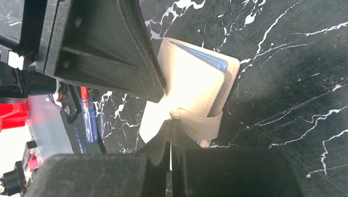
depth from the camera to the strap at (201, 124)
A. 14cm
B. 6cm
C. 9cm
A.
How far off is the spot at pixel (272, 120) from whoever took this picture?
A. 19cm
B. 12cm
B.
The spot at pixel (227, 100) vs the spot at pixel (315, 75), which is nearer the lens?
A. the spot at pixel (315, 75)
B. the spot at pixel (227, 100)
A.
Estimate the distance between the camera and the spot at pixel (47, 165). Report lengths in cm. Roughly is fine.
3cm
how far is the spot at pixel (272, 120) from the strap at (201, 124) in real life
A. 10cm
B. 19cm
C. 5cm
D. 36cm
C.
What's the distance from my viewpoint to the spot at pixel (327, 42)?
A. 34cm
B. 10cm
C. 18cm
B.
